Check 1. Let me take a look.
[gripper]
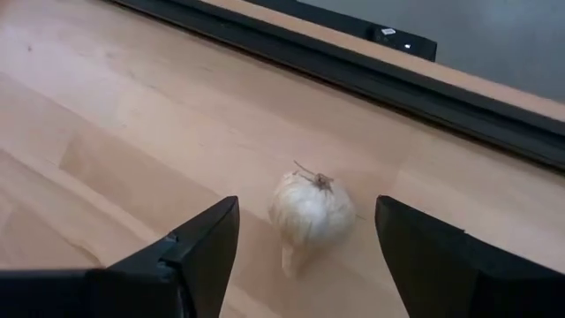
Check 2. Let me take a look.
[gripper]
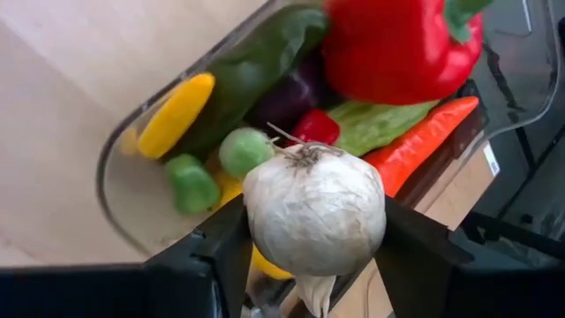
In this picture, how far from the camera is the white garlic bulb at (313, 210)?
7.8 cm
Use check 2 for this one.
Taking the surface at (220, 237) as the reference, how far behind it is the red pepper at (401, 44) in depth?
5.3 cm
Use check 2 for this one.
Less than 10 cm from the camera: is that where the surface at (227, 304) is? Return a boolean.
true
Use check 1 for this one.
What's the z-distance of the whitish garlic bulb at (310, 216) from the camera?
14.7 cm
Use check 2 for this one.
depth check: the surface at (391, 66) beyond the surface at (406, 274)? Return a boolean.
true
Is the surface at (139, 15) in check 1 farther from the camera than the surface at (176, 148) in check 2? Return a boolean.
true
